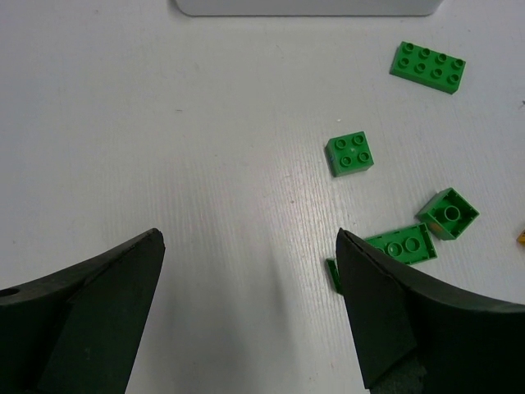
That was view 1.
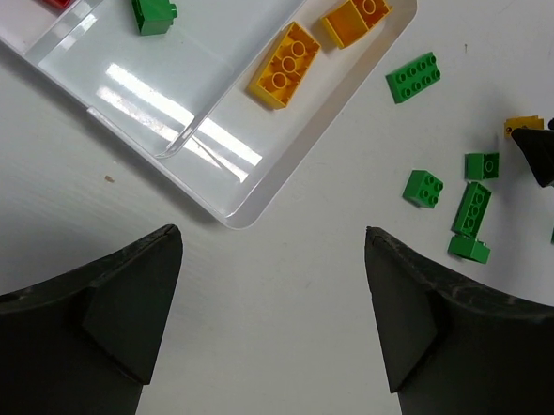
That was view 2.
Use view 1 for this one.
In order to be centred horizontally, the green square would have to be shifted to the left.
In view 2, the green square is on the right.
